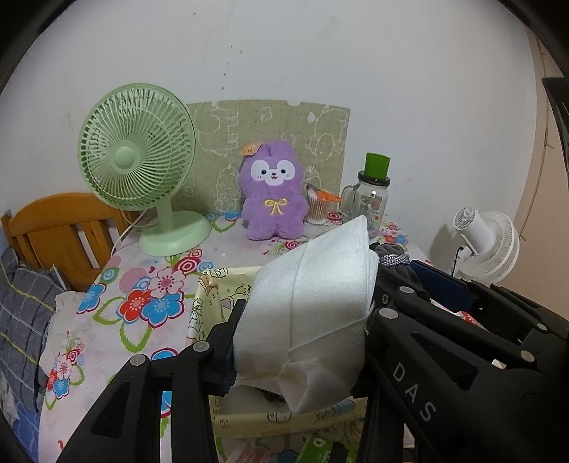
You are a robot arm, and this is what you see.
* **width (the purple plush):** 0.118 metres
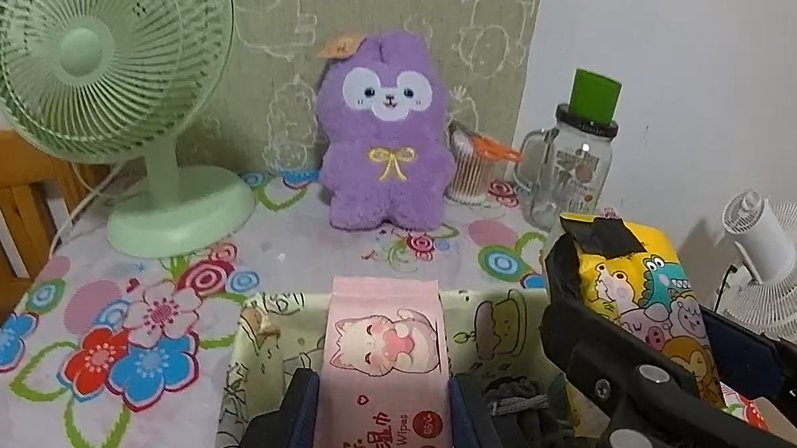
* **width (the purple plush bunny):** 0.119 metres
